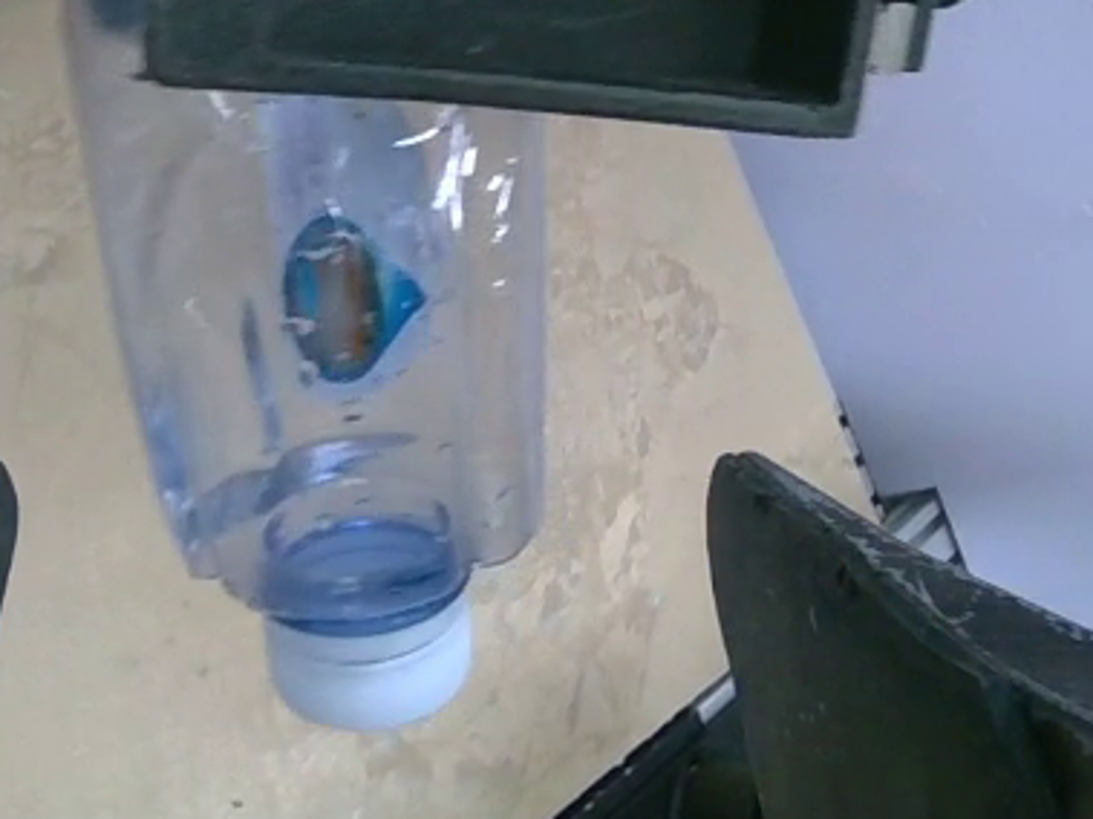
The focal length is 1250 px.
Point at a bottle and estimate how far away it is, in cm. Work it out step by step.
Location: (321, 226)
Edges: (87, 162), (541, 123)
Size in the image = sqrt((541 - 87)^2 + (162 - 123)^2) = 456 px
Actual size ≈ 5.7 cm
Depth = focal length * actual size / size in the image = 1250 * 5.7 / 456 = 15.6 cm
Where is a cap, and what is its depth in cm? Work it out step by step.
Location: (361, 682)
Edges: (276, 680), (470, 657)
Size in the image = sqrt((470 - 276)^2 + (680 - 657)^2) = 195 px
Actual size ≈ 2.8 cm
Depth = focal length * actual size / size in the image = 1250 * 2.8 / 195 = 17.9 cm
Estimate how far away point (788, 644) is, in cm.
11.7
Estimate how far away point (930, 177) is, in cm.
76.2
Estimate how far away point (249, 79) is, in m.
0.133
